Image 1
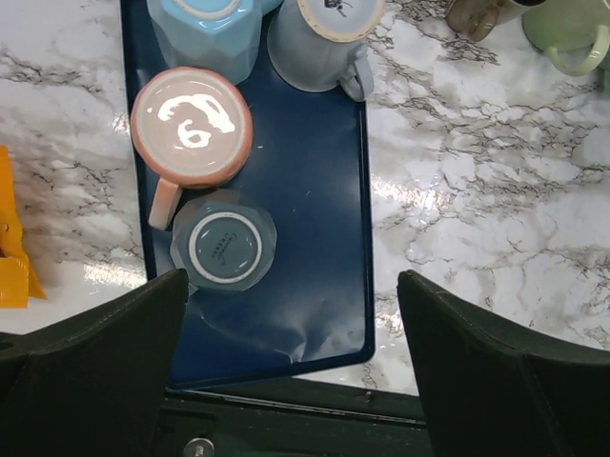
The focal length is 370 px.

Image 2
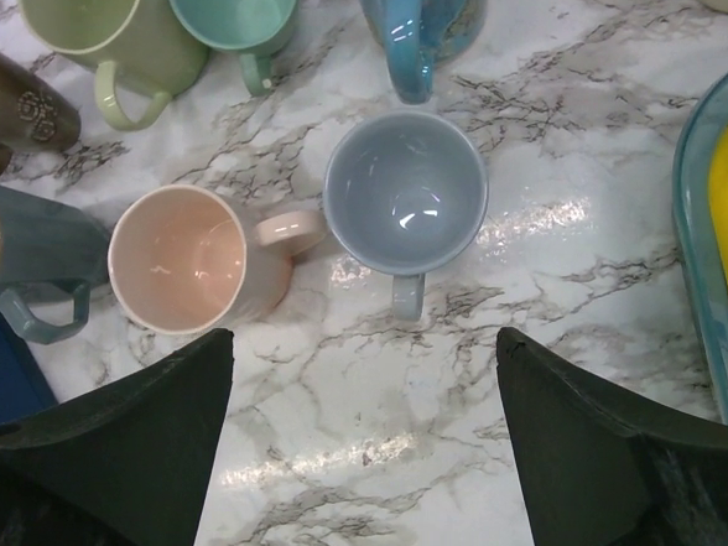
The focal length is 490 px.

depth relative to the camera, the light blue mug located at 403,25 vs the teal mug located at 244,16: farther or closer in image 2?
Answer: Closer
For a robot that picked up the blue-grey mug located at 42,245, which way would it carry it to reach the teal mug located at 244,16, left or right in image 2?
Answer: Right
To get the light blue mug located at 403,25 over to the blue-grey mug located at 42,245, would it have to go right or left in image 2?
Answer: Left
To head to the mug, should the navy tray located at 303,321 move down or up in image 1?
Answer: Up
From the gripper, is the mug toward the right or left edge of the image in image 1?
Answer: Right
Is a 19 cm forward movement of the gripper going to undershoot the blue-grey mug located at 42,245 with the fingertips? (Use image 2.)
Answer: No
